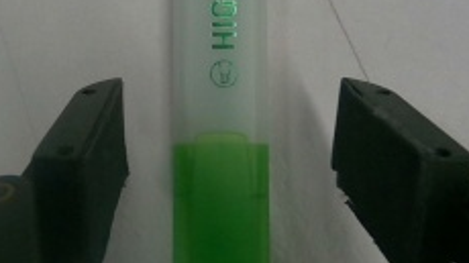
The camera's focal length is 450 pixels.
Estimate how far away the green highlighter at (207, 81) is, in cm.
11.2
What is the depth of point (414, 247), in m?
0.070
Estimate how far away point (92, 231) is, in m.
0.071
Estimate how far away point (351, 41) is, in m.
0.123
